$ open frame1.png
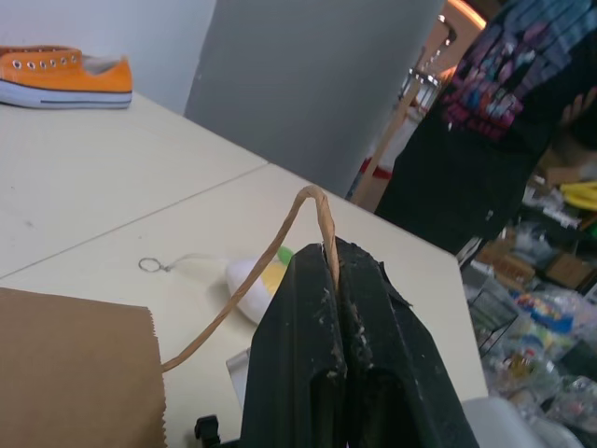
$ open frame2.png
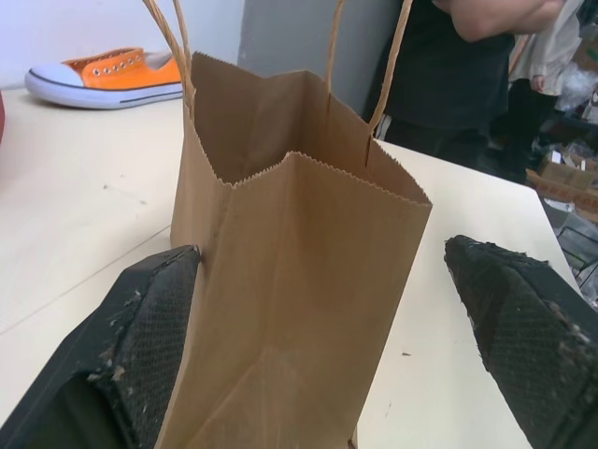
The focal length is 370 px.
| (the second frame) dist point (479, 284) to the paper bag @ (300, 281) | 2.8 inches |
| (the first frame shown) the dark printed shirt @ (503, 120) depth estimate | 32.1 inches |
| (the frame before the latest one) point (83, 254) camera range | 11.4 inches |
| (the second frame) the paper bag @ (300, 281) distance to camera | 5.6 inches |
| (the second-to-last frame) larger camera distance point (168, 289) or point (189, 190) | Point (189, 190) |
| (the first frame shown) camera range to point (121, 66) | 23.2 inches |
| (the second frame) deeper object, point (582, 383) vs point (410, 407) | Point (410, 407) |
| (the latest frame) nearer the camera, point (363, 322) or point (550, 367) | Point (550, 367) |
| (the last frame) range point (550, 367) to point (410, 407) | 7.3 inches |
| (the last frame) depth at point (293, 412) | 6.6 inches |
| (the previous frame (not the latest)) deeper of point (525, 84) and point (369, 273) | Point (525, 84) |
